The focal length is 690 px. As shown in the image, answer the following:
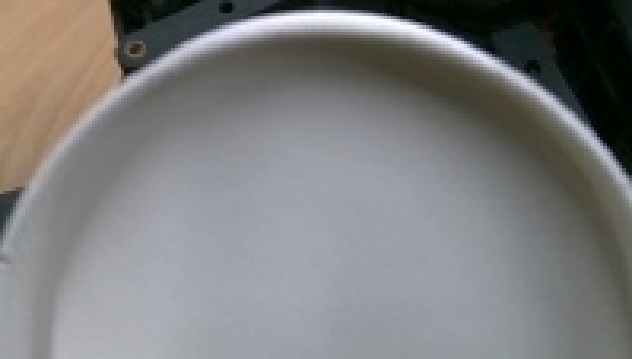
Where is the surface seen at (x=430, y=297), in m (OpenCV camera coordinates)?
(0.012, 0.012, 0.074)

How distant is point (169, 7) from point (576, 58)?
0.095 metres

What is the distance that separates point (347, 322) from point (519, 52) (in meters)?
0.094

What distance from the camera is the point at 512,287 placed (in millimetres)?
75

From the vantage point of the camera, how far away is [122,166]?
0.070 metres

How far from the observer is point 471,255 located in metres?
0.074

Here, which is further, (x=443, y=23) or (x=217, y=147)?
(x=443, y=23)

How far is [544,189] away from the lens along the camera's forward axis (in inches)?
2.88

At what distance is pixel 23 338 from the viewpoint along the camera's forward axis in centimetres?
6.9

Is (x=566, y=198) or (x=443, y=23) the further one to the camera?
(x=443, y=23)

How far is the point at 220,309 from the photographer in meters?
0.074

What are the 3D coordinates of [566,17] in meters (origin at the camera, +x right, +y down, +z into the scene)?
(0.057, -0.037, 0.166)

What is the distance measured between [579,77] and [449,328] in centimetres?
10.8

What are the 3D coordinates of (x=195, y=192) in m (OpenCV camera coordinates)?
(-0.013, 0.001, 0.072)

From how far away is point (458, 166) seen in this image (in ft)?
0.239

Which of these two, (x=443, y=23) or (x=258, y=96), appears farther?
(x=443, y=23)

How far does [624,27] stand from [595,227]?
3.70 inches

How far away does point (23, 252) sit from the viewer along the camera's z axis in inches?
2.67

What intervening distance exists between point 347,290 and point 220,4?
9.7 centimetres

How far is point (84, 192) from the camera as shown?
0.227ft
